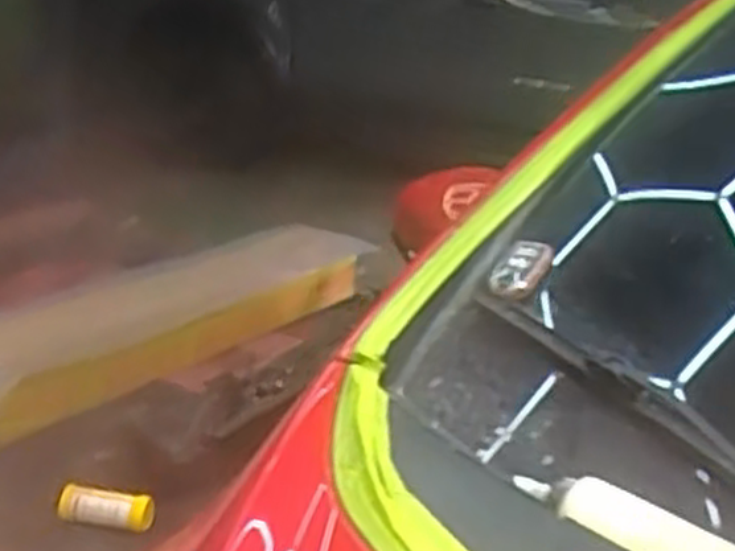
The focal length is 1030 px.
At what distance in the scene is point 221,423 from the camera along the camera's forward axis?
9.498ft

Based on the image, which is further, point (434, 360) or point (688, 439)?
point (434, 360)

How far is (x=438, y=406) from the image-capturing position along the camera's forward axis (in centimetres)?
86.8

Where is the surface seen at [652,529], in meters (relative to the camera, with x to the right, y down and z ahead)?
(0.184, 0.164, 0.669)

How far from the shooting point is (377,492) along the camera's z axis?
73.6cm

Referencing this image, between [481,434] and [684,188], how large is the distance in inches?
47.35

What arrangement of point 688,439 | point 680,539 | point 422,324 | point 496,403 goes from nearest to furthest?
point 680,539 → point 688,439 → point 496,403 → point 422,324

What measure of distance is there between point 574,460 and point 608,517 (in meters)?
0.107

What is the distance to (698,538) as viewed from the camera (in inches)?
25.71

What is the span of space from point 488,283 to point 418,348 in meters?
0.094

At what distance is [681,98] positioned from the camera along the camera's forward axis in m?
1.781

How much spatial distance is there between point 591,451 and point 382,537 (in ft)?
0.631

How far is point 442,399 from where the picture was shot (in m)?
0.875

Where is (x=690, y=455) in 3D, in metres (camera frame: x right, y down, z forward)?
(0.238, 0.132, 0.757)

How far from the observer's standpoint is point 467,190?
1420 millimetres

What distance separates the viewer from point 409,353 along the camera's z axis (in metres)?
0.927

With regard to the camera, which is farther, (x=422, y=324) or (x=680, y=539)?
(x=422, y=324)

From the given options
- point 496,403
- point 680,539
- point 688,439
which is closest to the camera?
point 680,539

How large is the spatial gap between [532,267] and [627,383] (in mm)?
183

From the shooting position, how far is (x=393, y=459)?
762mm

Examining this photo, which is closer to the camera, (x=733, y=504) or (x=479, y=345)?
(x=733, y=504)

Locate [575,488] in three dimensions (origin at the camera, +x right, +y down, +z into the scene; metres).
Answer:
(0.143, 0.146, 0.707)

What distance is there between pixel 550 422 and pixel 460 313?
172mm
